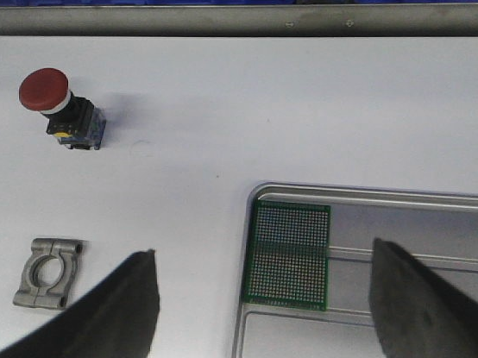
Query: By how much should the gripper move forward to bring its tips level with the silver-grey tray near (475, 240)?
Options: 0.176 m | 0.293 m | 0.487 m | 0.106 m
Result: 0.176 m
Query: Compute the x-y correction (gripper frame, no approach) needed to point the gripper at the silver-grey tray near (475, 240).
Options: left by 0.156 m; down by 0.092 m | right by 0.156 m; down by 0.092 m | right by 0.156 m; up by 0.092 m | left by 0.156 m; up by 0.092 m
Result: right by 0.156 m; down by 0.092 m
